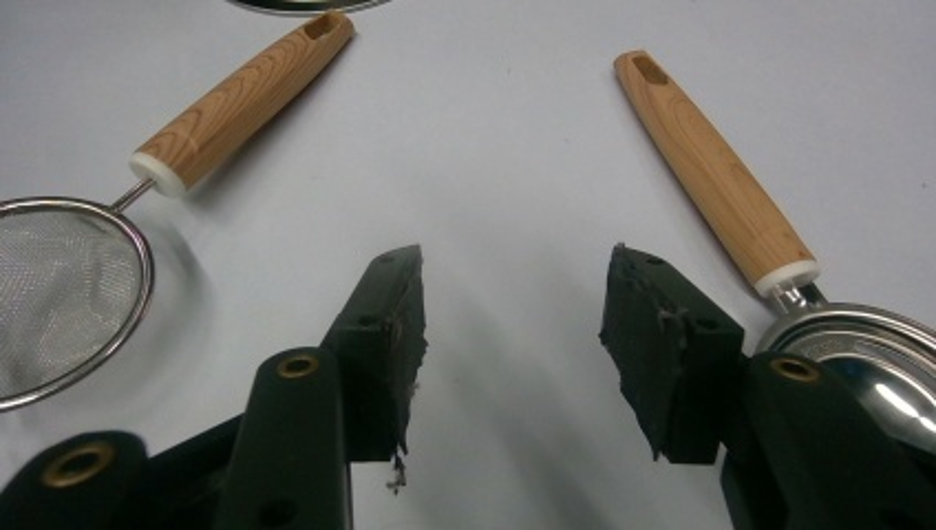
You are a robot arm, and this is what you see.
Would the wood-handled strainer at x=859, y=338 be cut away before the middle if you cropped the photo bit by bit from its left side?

no

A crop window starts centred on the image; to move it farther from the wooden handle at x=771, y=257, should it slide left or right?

left

